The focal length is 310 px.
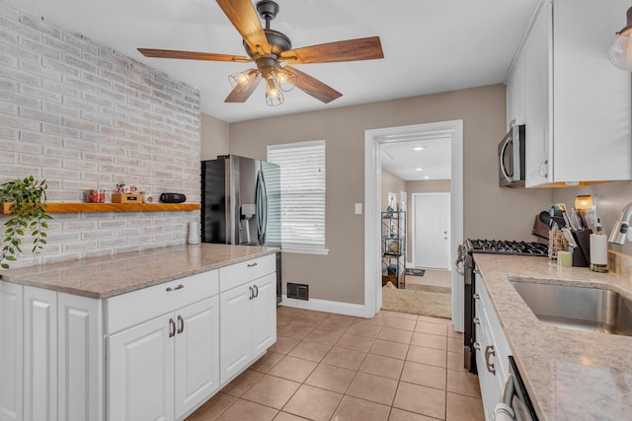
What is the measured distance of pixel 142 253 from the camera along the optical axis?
231 cm

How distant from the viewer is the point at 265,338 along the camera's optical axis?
7.93ft

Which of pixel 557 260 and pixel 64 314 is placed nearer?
pixel 64 314

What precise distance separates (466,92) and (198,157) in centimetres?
269

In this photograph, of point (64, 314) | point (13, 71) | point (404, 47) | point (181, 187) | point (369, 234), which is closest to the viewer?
point (64, 314)

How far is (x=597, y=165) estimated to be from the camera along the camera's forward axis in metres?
1.50

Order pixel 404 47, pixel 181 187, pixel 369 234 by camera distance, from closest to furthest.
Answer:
pixel 404 47 < pixel 181 187 < pixel 369 234

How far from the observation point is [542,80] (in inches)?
66.6

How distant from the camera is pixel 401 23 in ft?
6.45

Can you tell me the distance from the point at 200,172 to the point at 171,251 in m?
1.10

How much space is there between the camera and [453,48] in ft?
7.45

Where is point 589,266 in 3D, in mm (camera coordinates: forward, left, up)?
(1759, -1550, -319)

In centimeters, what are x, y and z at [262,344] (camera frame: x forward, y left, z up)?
(238, 41, -103)

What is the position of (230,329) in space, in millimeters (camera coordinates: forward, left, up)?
(2049, 565, -790)

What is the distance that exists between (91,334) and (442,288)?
5084 mm

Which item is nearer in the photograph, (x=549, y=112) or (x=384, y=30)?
(x=549, y=112)

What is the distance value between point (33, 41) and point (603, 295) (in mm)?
3364

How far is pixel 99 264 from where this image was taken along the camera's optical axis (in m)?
1.89

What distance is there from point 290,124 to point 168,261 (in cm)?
236

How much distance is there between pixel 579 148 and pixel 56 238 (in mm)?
2983

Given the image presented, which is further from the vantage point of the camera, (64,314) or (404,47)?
(404,47)

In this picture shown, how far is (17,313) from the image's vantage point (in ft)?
5.11

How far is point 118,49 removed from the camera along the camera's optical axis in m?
2.29
